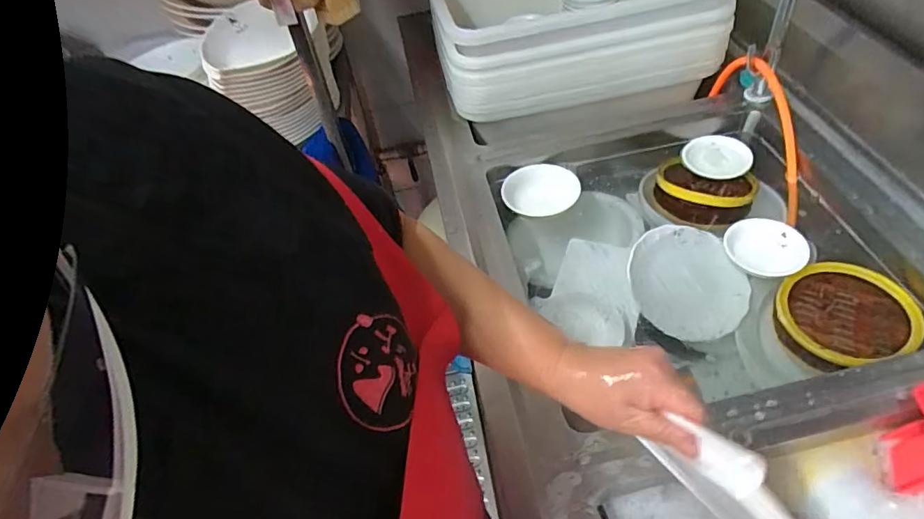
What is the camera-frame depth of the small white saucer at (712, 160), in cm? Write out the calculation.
Edge pixels: (679, 157), (753, 157)
Physical span parallel to the image plane ~ 13.2 cm
Span in the image = 753 - 679 = 74 px
Focal length ~ 510 px
Distance = focal length * physical span / span in the image = 510 * 13.2 / 74 = 91.0 cm
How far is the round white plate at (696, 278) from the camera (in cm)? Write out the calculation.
Edge pixels: (629, 285), (749, 285)
Physical span parallel to the image plane ~ 17.7 cm
Span in the image = 749 - 629 = 120 px
Distance = focal length * physical span / span in the image = 510 * 17.7 / 120 = 75.2 cm
